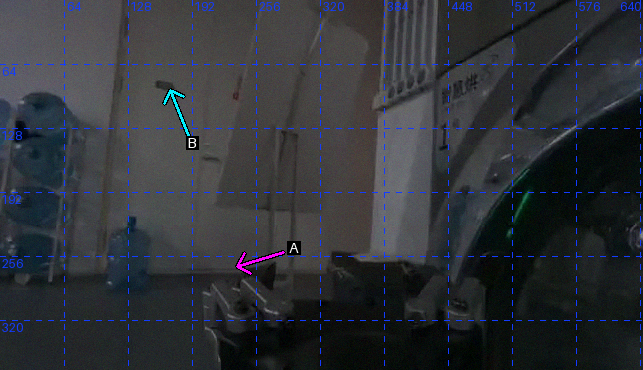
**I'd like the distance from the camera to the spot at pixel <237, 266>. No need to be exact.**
3.4 metres

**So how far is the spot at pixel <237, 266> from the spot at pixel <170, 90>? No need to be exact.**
1.9 metres

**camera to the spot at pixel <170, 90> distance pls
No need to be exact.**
3.3 metres

